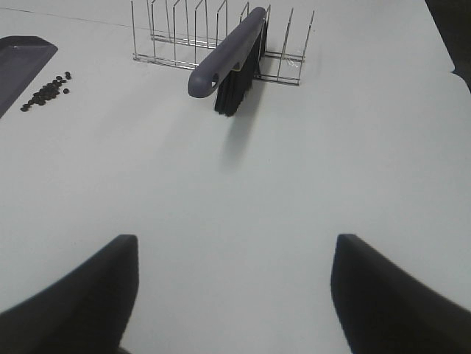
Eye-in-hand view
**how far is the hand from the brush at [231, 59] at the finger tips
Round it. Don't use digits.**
Thirty-seven centimetres

